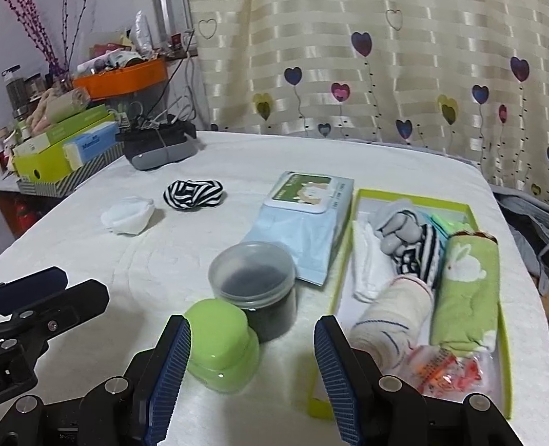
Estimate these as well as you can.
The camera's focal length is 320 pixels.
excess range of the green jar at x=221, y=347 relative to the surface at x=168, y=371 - 10.7 cm
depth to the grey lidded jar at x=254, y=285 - 23.5 cm
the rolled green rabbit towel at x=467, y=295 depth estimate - 22.7 cm
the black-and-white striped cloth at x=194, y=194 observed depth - 43.2 cm
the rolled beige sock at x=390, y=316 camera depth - 21.0 cm
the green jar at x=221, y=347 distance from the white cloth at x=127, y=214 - 26.1 cm
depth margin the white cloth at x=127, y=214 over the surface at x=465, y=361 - 18.9 cm
